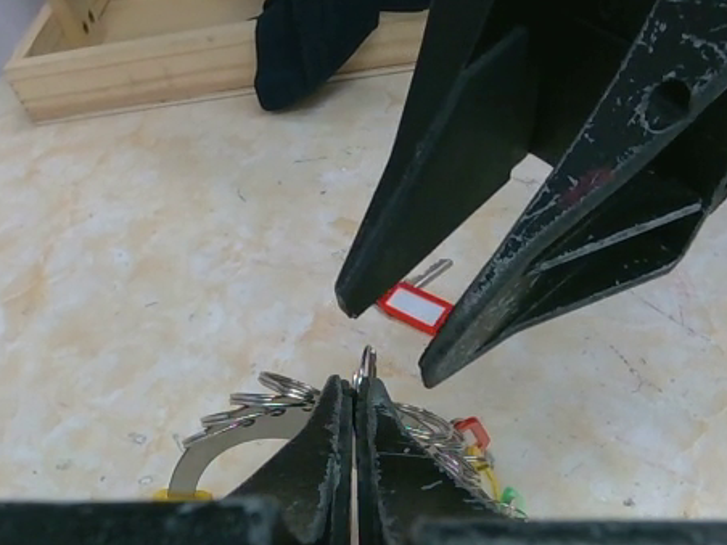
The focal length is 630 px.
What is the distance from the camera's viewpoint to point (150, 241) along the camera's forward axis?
41.2 cm

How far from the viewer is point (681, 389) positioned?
11.35 inches

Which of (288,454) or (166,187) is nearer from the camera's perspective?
(288,454)

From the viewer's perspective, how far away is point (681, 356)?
0.986ft

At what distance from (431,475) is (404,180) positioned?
0.267ft

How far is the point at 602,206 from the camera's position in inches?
5.93

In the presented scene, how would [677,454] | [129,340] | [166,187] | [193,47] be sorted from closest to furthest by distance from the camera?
[677,454] → [129,340] → [166,187] → [193,47]

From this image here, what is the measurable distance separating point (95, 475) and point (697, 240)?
1.116 ft

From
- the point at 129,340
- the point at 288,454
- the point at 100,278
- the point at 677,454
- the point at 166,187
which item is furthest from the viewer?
the point at 166,187

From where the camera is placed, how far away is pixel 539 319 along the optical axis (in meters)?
0.164

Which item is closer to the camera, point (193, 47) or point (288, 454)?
point (288, 454)

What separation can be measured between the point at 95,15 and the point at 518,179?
457 millimetres

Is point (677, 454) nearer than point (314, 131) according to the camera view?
Yes

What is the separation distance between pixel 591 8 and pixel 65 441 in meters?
0.302

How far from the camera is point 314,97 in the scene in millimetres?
506

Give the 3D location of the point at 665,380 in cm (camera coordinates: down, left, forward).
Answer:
(5.1, -14.2, 29.3)

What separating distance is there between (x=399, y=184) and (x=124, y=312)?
26.9cm

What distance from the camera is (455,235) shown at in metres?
0.377

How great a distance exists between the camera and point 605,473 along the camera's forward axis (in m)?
0.266

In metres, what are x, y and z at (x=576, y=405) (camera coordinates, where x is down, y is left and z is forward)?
(0.062, -0.099, 0.290)

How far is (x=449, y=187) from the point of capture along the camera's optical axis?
16.6 cm

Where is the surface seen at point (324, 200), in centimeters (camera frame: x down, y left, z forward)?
(-4.7, 2.6, 41.7)

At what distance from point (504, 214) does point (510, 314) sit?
0.238 metres
